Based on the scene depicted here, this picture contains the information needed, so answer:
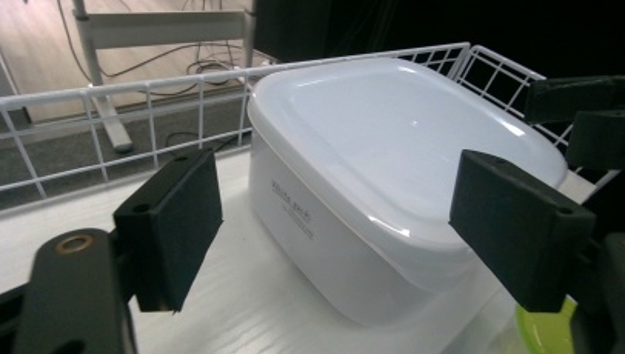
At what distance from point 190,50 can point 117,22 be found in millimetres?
694

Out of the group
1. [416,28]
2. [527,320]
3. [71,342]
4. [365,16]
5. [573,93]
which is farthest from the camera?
[365,16]

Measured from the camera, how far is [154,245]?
0.237 feet

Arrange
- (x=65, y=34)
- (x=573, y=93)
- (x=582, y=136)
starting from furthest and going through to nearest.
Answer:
(x=65, y=34)
(x=573, y=93)
(x=582, y=136)

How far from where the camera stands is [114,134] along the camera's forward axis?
135.9cm

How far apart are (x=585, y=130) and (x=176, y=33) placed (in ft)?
5.248

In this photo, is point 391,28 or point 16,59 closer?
point 391,28

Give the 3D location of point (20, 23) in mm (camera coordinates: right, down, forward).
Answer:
(-1597, -839, 1833)

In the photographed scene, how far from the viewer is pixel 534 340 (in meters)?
0.313

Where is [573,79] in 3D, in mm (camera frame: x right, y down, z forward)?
(153, -57, 194)

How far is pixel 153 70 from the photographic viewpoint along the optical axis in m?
1.825

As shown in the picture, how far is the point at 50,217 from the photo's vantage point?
0.163m

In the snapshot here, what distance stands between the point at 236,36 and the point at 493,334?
1.557m

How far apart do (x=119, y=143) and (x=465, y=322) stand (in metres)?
1.463

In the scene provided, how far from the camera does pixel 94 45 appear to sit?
4.381 ft

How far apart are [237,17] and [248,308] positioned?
1601mm

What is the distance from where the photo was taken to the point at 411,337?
140mm

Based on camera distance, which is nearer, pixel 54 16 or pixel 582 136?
pixel 582 136

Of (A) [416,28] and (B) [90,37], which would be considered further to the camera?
(B) [90,37]

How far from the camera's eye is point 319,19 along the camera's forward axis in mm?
1445

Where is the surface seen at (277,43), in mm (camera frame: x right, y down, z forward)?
(-180, -691, 1736)

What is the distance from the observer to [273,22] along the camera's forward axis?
171.7 cm
